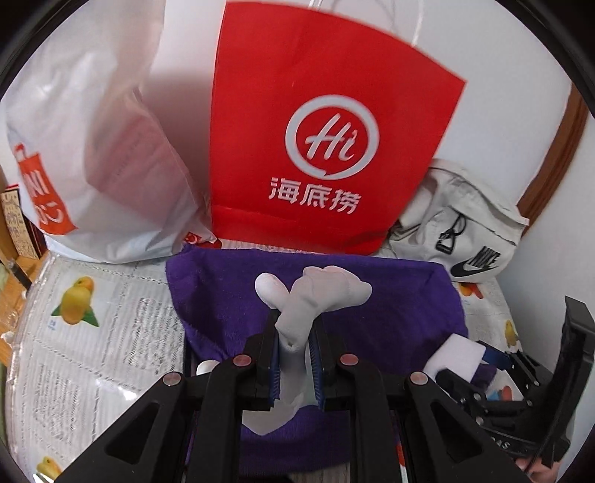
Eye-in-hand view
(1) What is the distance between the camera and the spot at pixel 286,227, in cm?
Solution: 26.6 cm or so.
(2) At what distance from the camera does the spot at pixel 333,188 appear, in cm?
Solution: The camera is 22.5 cm from the spot at pixel 333,188.
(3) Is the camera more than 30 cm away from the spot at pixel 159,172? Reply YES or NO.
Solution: NO
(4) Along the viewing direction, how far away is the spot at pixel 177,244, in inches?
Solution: Maybe 9.4 in.
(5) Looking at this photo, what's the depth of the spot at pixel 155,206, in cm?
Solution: Close to 19.0 cm.
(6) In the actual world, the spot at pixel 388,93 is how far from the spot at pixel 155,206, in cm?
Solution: About 23.8 cm, straight-line.
